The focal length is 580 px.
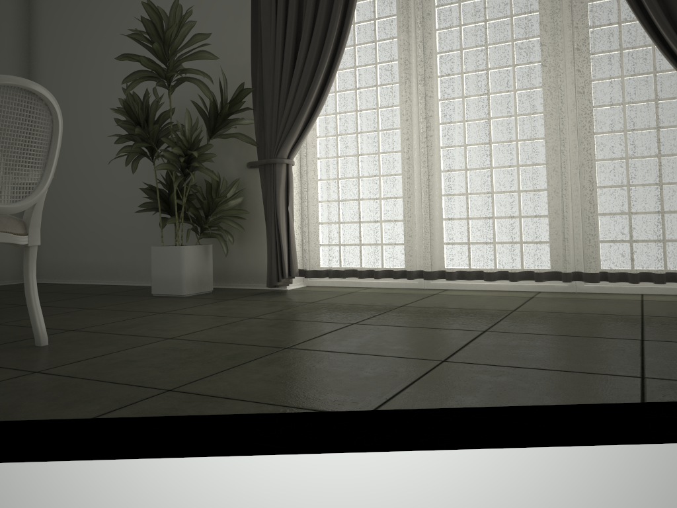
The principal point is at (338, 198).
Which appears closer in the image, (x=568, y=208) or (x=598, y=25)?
(x=568, y=208)

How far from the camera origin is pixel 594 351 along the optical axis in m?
2.01

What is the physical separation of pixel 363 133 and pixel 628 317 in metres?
2.03

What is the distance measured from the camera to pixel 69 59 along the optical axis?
5.59 metres

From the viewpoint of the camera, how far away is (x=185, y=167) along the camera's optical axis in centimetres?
405

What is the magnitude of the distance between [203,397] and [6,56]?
210 inches

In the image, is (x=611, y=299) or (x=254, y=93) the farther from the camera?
(x=254, y=93)

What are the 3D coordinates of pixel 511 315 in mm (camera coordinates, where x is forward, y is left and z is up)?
(2856, -846, -569)

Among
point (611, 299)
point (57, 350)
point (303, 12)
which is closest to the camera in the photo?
point (57, 350)

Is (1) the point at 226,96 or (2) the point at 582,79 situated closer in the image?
(2) the point at 582,79

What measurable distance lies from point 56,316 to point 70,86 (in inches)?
120

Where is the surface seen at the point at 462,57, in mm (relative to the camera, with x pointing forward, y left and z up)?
(3762, -799, 912)

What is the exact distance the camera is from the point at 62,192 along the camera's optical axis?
5.57 metres

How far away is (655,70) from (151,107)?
317 centimetres

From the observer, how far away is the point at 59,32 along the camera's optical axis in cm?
567

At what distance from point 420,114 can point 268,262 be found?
4.87 ft

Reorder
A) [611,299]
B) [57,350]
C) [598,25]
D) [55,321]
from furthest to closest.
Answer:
[598,25] → [611,299] → [55,321] → [57,350]

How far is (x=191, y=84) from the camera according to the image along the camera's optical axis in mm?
4872

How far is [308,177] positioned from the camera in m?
4.22

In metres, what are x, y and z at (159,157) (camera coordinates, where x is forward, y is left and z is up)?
(5.01, 1.54, 0.35)

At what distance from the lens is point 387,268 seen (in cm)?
400

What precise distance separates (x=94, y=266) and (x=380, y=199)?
9.62 feet

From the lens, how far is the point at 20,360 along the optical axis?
212 cm
